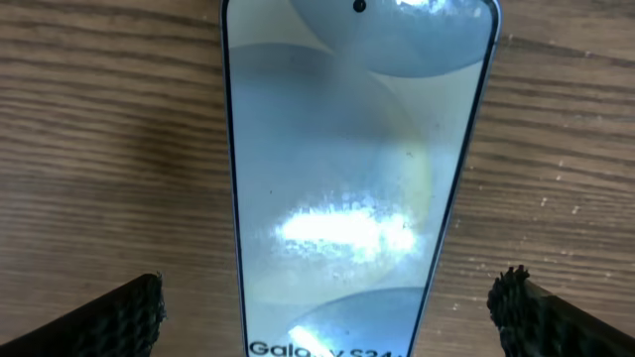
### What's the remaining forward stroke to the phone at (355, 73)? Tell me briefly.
The phone: 2.7 cm.

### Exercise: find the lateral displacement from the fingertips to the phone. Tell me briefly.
Roughly 1.2 cm to the right for the phone.

